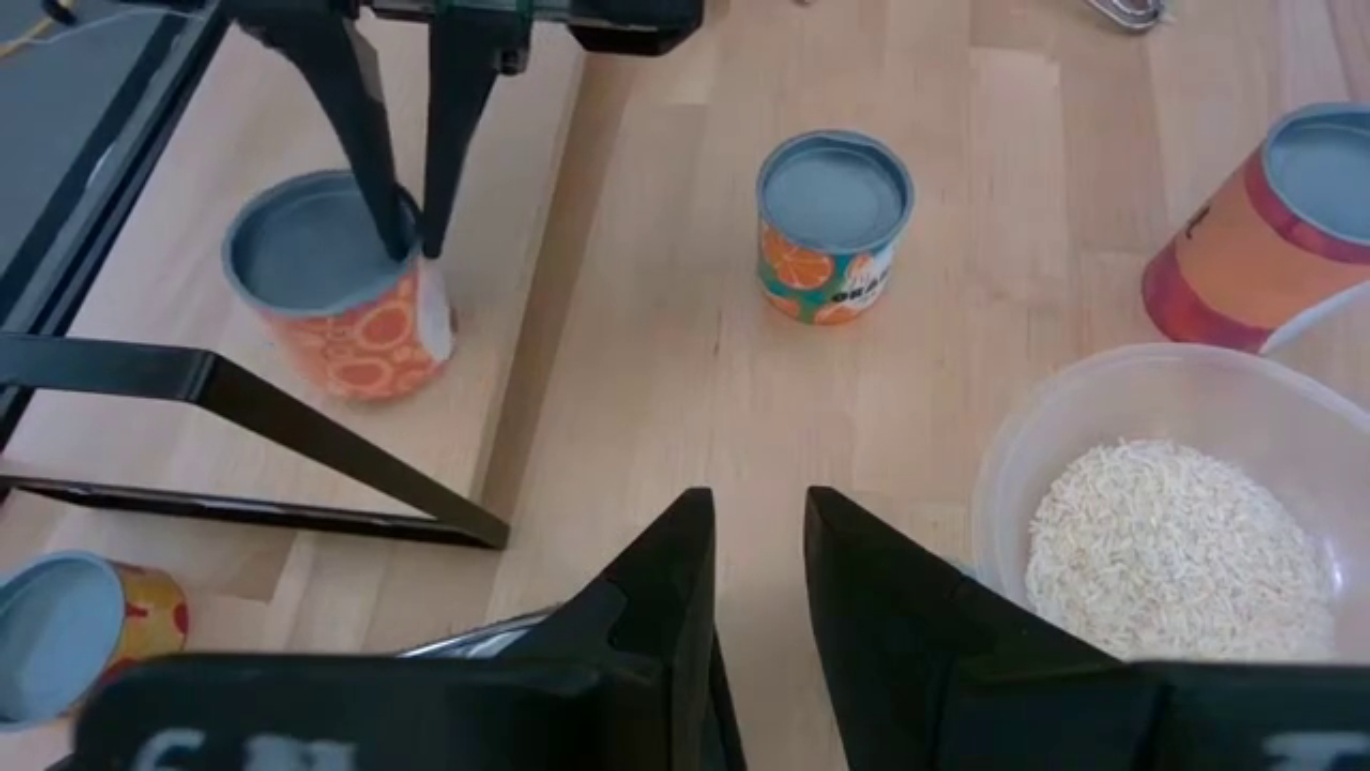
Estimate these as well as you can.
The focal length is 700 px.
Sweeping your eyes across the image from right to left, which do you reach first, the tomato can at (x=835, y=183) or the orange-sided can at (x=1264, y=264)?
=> the orange-sided can
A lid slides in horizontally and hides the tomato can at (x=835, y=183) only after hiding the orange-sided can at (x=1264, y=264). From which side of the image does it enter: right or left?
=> right
